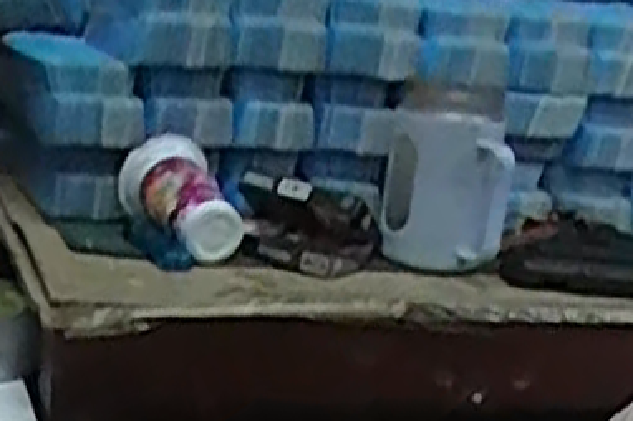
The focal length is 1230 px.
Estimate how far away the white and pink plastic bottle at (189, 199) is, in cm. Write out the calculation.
Opposite edges: (146, 139), (220, 262)
Actual size ≈ 10.0 cm
Apparent size = √((220 - 146)² + (262 - 139)²) = 144 px
Distance = focal length × actual size / apparent size = 1230 × 10.0 / 144 = 85.4 cm
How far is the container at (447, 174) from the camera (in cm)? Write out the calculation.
Opposite edges: (464, 85), (433, 272)
Actual size ≈ 13.9 cm
Apparent size = √((464 - 433)² + (272 - 85)²) = 190 px
Distance = focal length × actual size / apparent size = 1230 × 13.9 / 190 = 90.0 cm
